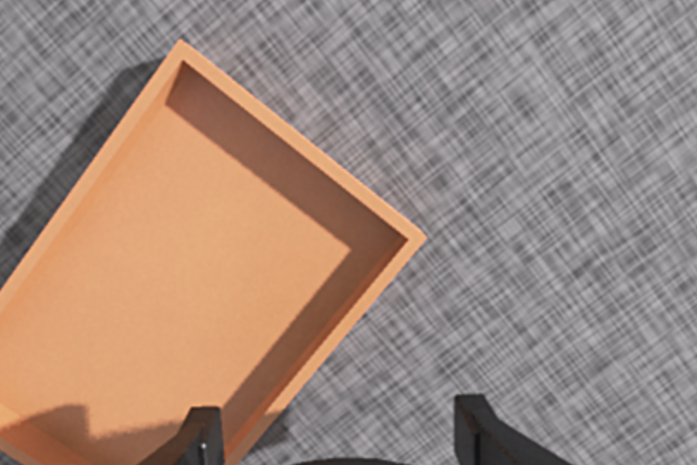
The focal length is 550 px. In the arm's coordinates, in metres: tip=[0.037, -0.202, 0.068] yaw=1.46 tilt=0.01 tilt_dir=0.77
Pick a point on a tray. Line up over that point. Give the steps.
Tray: pixel (174, 286)
Spot straight below the gripper: (334, 367)
Gap right in the image ≈ -0.049 m
Gap up in the image ≈ 0.031 m
Image right, in the arm's axes = (cos(yaw), sin(yaw)) = (cos(1.46), sin(1.46)) = (0.111, 0.994)
Image up, in the arm's axes = (-sin(yaw), cos(yaw)) = (-0.994, 0.111)
Move = gap right * image right + gap up * image up = -0.049 * (0.111, 0.994) + 0.031 * (-0.994, 0.111) = (-0.036, -0.045) m
Target = tip + move = (0.037, -0.202) + (-0.036, -0.045) = (0.001, -0.247) m
Distance to move = sqrt((-0.036)^2 + (-0.045)^2) = 0.058 m
Lined up already (within 0.02 m)? 0.058 >= 0.02, so no
